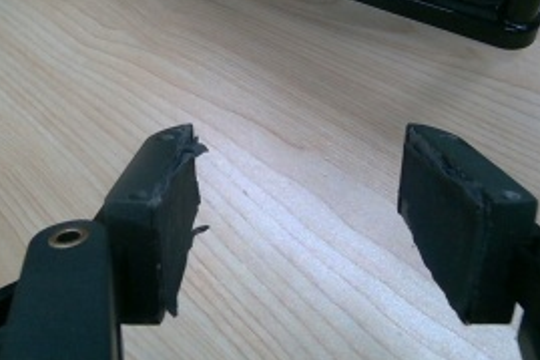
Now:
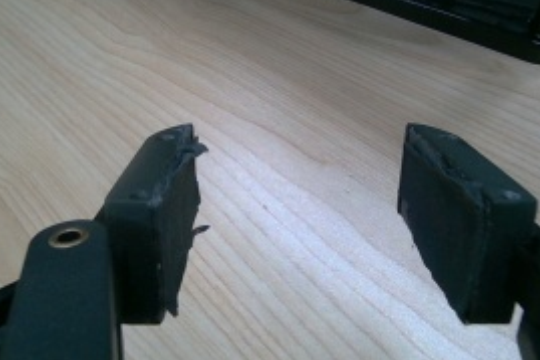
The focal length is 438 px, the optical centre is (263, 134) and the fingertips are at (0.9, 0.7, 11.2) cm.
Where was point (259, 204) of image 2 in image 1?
[240, 189]
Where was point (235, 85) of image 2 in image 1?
[215, 76]
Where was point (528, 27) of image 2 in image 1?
[497, 13]
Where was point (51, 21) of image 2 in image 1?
[31, 17]
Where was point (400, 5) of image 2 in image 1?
out of view
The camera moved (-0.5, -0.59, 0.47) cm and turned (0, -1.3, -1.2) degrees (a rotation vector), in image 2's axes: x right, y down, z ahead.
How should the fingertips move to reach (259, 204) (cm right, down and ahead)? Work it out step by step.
Match in image 1: (240, 189)
Lens distortion: small
Without the rotation = (240, 189) rotated by (0, 1.3, 1.2) degrees = (249, 189)
Disparity in y = 189 − 204 = -15 px
Pixels from centre = 189 − 134 = 55 px
Depth = (focal length × move down − pixels from centre × move ahead) / disparity = (438 × (-0.59) − 55 × 0.47) / (-15) = (-258.42 − 25.85) / (-15) = -284.27 / (-15) = 19.0 cm
Right of the camera = (x − centre x) × depth / focal length = (259 − 263) × 19.0 / 438 = -0.2 cm
Down from the camera = (y − centre y) × depth / focal length = (204 − 134) × 19.0 / 438 = 3.0 cm
From the fingertips = (right, down, depth) − fingertips = (-0.2, 3.0, 19.0) − (0.9, 0.7, 11.2) = (-1.1, 2.3, 7.8) cm
If I closed now, would that point be between the fingertips? no
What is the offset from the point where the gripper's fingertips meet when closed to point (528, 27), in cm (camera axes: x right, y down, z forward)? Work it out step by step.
Match in image 1: (497, 13)
Lens distortion: small
Without the rotation = (497, 13) rotated by (0, 1.3, 1.2) degrees = (512, 17)
Disparity in x = 512 − 528 = -16 px
Pixels from centre = 512 − 263 = 249 px
Depth = (focal length × move right − pixels from centre × move ahead) / disparity = (438 × (-0.5) − 249 × 0.47) / (-16) = (-219 − 117.03) / (-16) = -336.03 / (-16) = 21.0 cm
Right of the camera = (x − centre x) × depth / focal length = (528 − 263) × 21.0 / 438 = 12.7 cm
Down from the camera = (y − centre y) × depth / focal length = (27 − 134) × 21.0 / 438 = -5.1 cm
From the fingertips = (right, down, depth) − fingertips = (12.7, -5.1, 21.0) − (0.9, 0.7, 11.2) = (11.8, -5.8, 9.8) cm
If I closed now, would that point be between the fingertips? no
